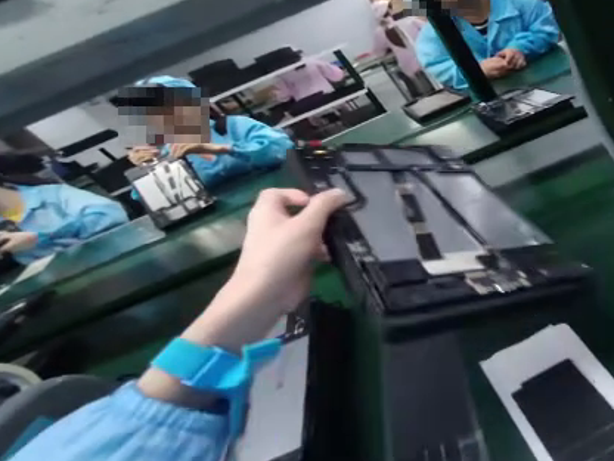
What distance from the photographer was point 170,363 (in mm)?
277

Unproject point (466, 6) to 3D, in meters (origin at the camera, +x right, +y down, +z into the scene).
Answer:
(0.432, -0.841, 1.149)

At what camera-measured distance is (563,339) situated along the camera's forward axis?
33.3 cm

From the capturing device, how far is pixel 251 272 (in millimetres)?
290

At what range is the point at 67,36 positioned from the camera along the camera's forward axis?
413 millimetres

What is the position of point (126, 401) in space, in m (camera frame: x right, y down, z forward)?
(-0.074, 0.102, 0.265)

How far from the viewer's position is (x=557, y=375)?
317 mm

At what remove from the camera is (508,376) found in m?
0.339

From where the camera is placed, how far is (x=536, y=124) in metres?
0.726

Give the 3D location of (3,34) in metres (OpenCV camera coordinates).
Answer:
(-0.214, -0.197, 0.412)

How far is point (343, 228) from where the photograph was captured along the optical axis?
0.309 metres

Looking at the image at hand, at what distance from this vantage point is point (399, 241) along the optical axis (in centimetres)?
29.4
